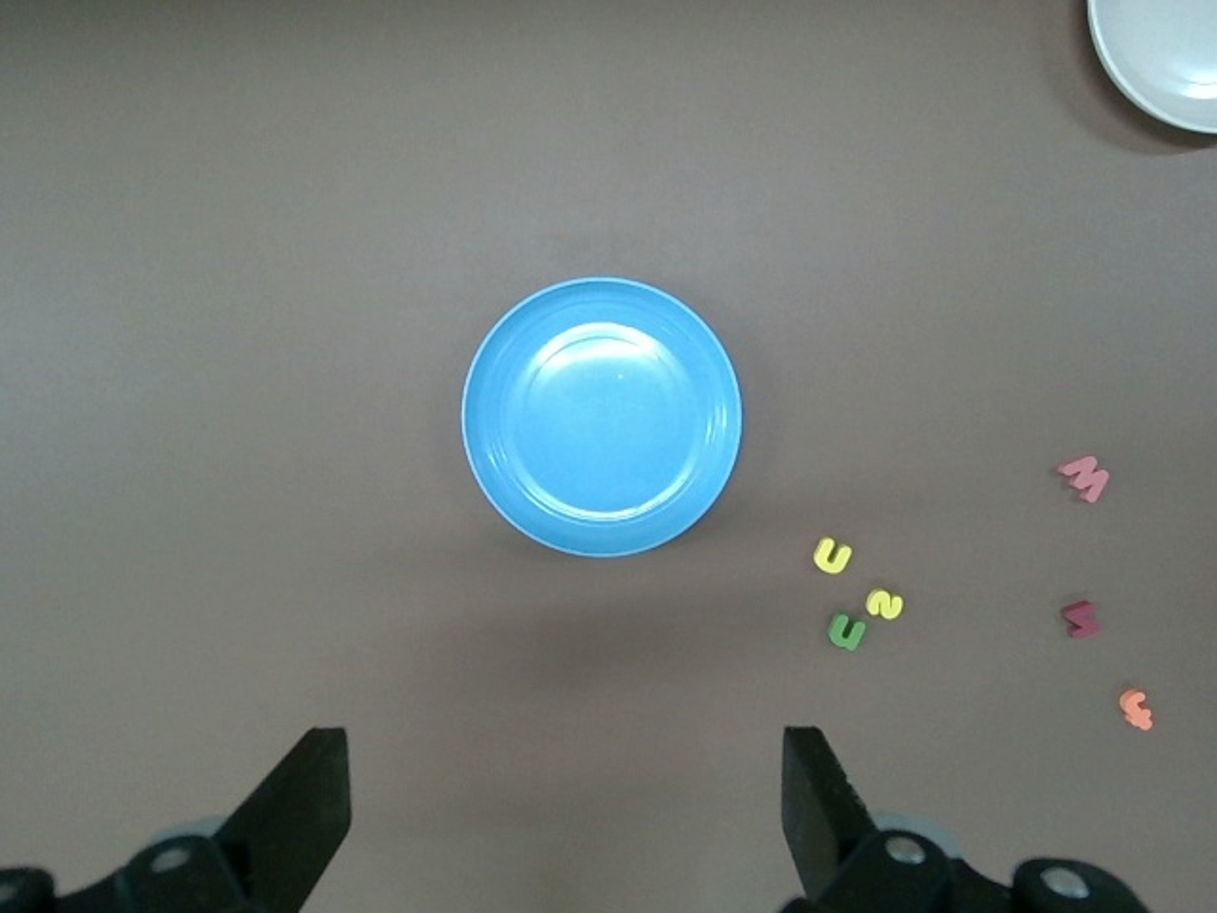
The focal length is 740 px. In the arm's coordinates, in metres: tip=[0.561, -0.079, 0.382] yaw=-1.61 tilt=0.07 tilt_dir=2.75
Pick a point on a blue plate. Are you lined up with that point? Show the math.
Blue plate: at (601, 413)
Spot straight below the gripper: (613, 469)
Gap right in the picture: about -0.008 m
Gap up in the picture: about 0.041 m
Picture right, in the arm's axes = (cos(yaw), sin(yaw)) = (cos(-1.61), sin(-1.61)) = (-0.039, -0.999)
Picture up, in the arm's axes = (-sin(yaw), cos(yaw)) = (0.999, -0.039)
Move = gap right * picture right + gap up * picture up = -0.008 * (-0.039, -0.999) + 0.041 * (0.999, -0.039) = (0.041, 0.006) m
Target = tip + move = (0.561, -0.079) + (0.041, 0.006) = (0.602, -0.073) m
Distance to move = sqrt(0.041^2 + 0.006^2) = 0.041 m
Lined up (within 0.02 m)? 0.041 >= 0.02, so no
